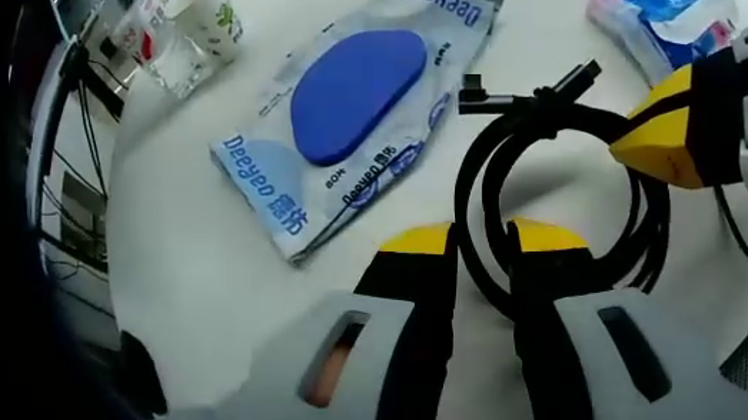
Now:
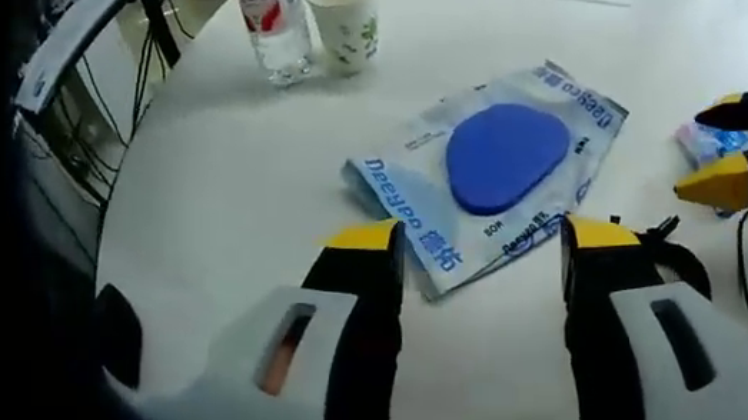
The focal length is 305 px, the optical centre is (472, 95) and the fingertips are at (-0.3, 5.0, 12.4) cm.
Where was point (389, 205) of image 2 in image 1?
[240, 178]
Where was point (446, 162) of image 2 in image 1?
[291, 118]
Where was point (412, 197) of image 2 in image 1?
[266, 165]
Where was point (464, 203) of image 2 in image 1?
[308, 157]
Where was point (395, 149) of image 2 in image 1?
[252, 120]
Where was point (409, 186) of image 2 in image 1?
[264, 154]
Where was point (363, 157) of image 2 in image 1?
[223, 139]
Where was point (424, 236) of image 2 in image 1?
[275, 201]
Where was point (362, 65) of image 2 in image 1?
[233, 49]
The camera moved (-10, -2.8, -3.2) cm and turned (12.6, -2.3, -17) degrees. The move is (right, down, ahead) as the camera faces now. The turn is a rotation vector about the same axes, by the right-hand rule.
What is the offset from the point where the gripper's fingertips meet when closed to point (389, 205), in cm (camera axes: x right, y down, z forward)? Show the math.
In image 1: (240, 178)
Lens distortion: too large to triangulate
Estimated depth ≈ 17.1 cm
Right of the camera ≈ -5.0 cm
Down from the camera ≈ 6.6 cm
Offset = (right, down, depth) - fingertips = (-5.0, 6.6, 17.1) - (-0.3, 5.0, 12.4) = (-4.7, 1.6, 4.7) cm
Between the fingers? no
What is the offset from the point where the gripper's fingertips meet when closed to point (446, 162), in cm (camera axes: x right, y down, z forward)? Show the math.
In image 1: (291, 118)
Lens distortion: too large to triangulate
Estimated depth ≈ 20.9 cm
Right of the camera = (x - centre x) * depth / focal length = (446 - 472) * 20.9 / 305 = -1.8 cm
Down from the camera = (y - centre y) * depth / focal length = (162 - 95) * 20.9 / 305 = 4.6 cm
Offset = (right, down, depth) - fingertips = (-1.8, 4.6, 20.9) - (-0.3, 5.0, 12.4) = (-1.5, -0.4, 8.5) cm
Between the fingers? no
